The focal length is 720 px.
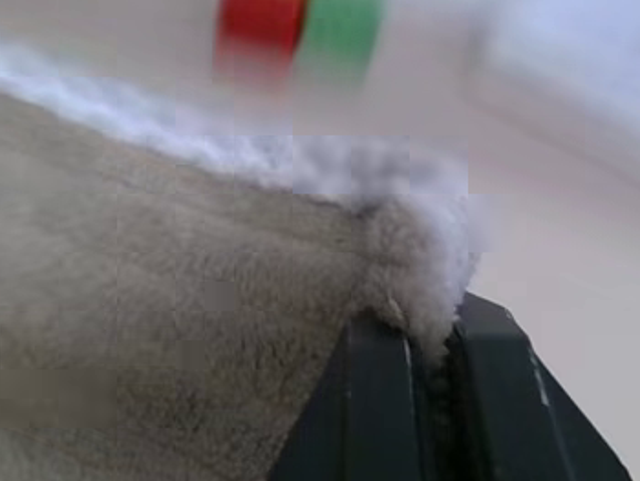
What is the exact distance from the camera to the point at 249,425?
0.095 metres

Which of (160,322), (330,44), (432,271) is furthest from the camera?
(330,44)

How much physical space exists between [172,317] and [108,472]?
0.024m

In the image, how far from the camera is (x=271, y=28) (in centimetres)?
38.4

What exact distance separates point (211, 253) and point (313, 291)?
2.0cm

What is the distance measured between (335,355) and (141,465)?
0.125ft

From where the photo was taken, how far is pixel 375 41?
426 millimetres

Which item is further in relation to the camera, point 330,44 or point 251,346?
point 330,44

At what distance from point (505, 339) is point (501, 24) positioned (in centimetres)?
39.2

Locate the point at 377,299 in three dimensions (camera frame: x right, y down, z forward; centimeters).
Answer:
(0.7, 0.7, 8.2)

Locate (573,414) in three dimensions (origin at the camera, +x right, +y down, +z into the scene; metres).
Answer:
(0.024, 0.017, 0.068)

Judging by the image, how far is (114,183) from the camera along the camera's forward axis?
12.1cm

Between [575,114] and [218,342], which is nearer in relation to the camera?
[218,342]

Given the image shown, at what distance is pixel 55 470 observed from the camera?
0.102 m

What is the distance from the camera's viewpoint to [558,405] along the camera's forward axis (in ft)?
0.225

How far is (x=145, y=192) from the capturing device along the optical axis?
118 millimetres

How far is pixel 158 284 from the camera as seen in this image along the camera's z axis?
0.113 meters

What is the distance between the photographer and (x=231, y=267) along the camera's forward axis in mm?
108

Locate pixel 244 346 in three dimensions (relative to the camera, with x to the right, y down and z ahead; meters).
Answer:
(-0.011, 0.015, 0.103)

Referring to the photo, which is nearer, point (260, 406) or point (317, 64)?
point (260, 406)

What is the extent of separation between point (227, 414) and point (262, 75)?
31.0 centimetres

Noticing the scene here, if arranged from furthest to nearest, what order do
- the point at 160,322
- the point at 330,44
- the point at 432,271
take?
the point at 330,44 → the point at 160,322 → the point at 432,271
